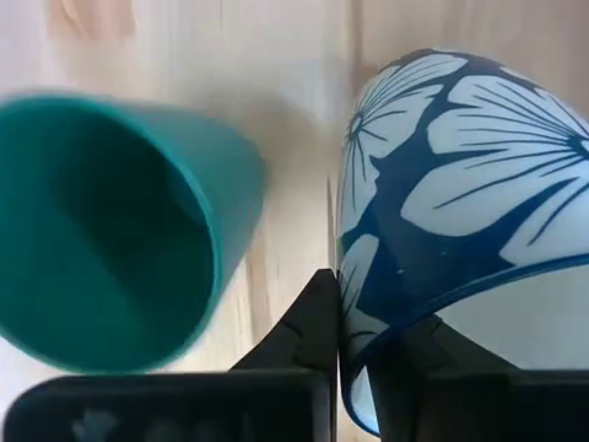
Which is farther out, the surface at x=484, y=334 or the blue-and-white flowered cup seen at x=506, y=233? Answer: It's the surface at x=484, y=334.
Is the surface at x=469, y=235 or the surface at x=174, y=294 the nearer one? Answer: Looks like the surface at x=469, y=235.
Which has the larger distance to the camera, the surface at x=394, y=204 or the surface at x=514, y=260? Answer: I'd go with the surface at x=394, y=204.
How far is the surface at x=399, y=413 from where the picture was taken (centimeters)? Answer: The camera is 7.1 cm from the surface at x=399, y=413.
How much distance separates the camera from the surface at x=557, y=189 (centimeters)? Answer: That's 7.1 cm.
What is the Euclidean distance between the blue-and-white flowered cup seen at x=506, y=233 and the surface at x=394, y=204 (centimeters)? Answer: 2.4 cm or so.
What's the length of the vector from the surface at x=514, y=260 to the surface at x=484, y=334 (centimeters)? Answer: Around 6.1 cm, point to point.
